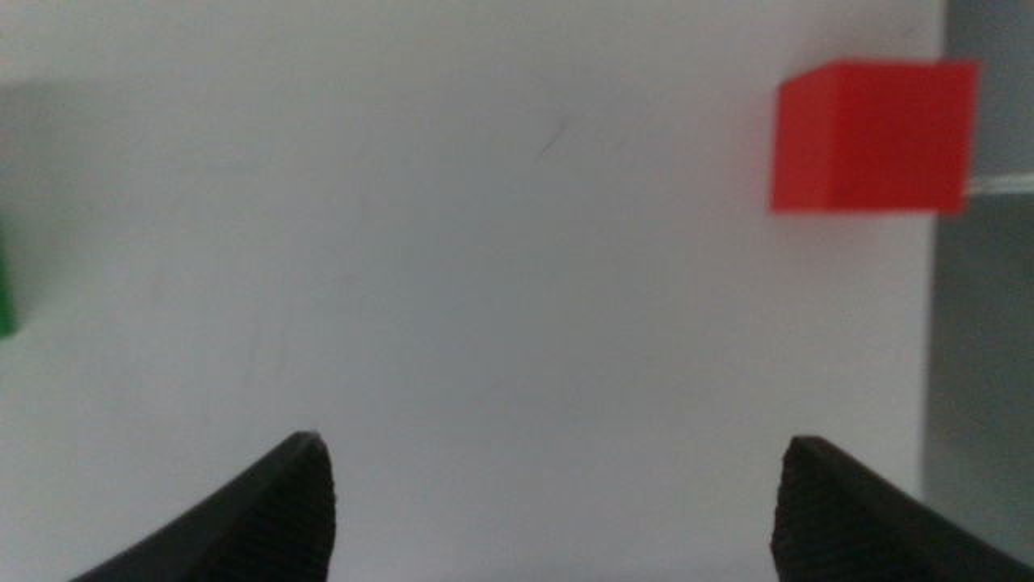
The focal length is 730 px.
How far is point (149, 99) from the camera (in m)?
0.290
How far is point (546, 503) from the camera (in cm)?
31.8
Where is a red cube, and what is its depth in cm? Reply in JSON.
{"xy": [873, 136], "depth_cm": 25.2}
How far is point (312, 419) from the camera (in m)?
0.307
